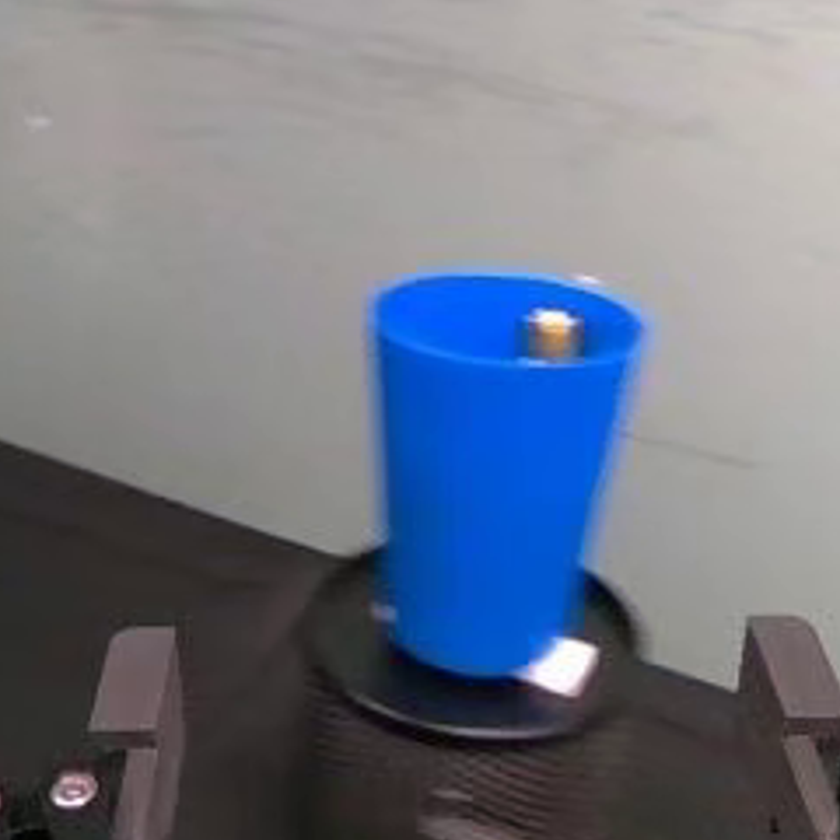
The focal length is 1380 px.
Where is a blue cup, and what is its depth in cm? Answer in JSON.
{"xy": [495, 435], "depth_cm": 29.1}
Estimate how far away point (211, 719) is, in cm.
45.4
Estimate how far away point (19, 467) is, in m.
0.61
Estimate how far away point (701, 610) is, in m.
0.81
